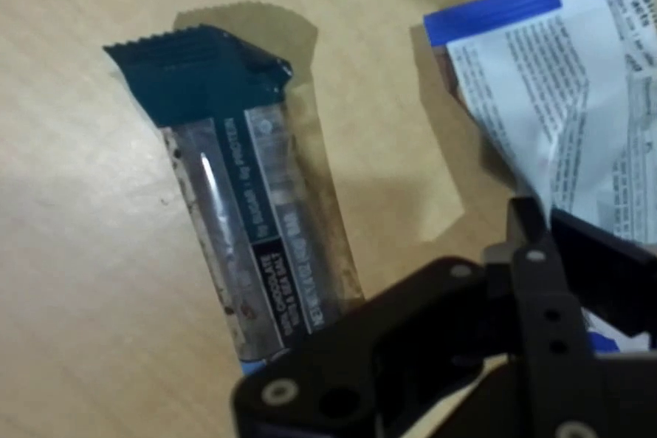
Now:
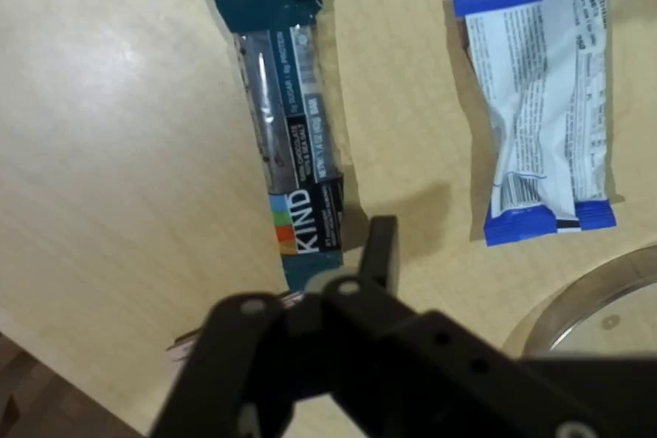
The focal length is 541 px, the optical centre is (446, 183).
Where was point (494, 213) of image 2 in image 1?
hidden
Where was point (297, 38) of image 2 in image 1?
[256, 125]
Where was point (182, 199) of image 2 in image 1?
[124, 371]
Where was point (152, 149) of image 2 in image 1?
[72, 306]
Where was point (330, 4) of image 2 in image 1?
[305, 71]
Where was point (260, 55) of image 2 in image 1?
[203, 157]
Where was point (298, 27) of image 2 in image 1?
[258, 109]
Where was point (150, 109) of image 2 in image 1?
[64, 250]
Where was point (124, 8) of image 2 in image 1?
[9, 111]
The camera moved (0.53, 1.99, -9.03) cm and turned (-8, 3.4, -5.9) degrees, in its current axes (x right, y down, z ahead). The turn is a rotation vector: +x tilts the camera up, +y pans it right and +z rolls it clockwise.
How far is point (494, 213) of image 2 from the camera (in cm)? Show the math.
In image 1: hidden, so can't triangulate
Estimated depth ≈ 29.2 cm
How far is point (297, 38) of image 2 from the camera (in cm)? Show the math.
In image 1: (256, 125)
Lens distortion: small
Without the rotation = (256, 125) rotated by (8, -3.4, 5.9) degrees = (225, 23)
Shift in x = 225 − 297 = -72 px
Pixels from centre = 225 − 446 = -221 px
Depth = (focal length × move right − pixels from centre × move ahead) / shift = (541 × 0.53 − (-221) × (-9.03)) / (-72) = (286.73 − 1995.63) / (-72) = -1708.9 / (-72) = 23.7 cm
